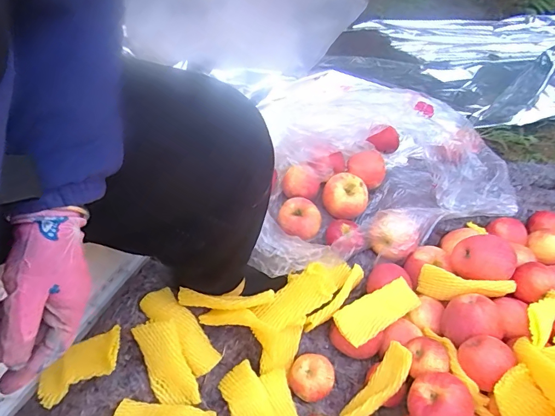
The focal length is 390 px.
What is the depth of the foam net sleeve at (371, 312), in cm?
66.4
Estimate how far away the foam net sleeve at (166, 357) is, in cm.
60.5
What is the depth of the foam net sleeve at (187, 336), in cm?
62.6
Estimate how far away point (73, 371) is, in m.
0.58
